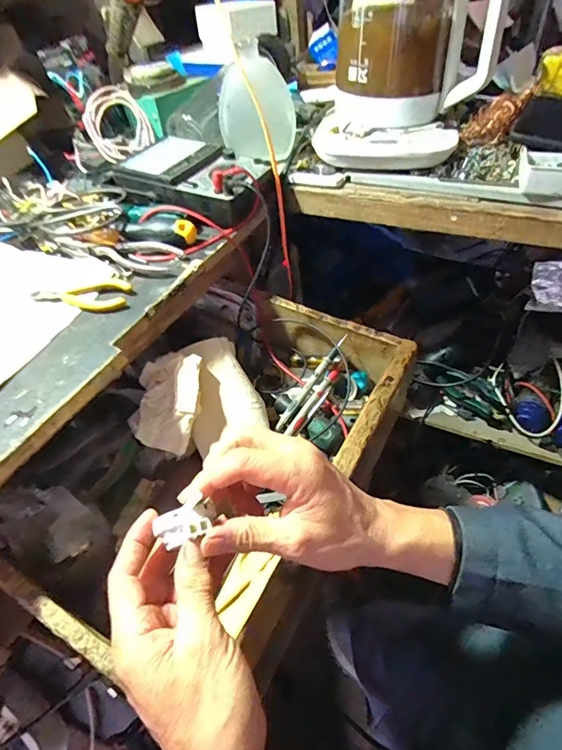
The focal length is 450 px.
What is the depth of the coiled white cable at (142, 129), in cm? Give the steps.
Opposite edges: (96, 90), (134, 154)
Actual size across the view ≈ 10.3 cm
Size in the image = √((134 − 96)² + (154 − 90)²) = 74 px
Distance = focal length × actual size ÷ size in the image = 450 × 10.3 ÷ 74 = 62.6 cm
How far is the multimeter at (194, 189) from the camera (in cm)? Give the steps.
Opposite edges: (116, 165), (248, 214)
Actual size across the view ≈ 16.8 cm
Size in the image = √((248 − 116)² + (214 − 165)²) = 141 px
Distance = focal length × actual size ÷ size in the image = 450 × 16.8 ÷ 141 = 53.6 cm
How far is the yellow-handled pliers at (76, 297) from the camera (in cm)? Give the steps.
Opposite edges: (33, 300), (130, 283)
Actual size across the view ≈ 9.5 cm
Size in the image = √((130 − 33)² + (300 − 283)²) = 98 px
Distance = focal length × actual size ÷ size in the image = 450 × 9.5 ÷ 98 = 43.6 cm
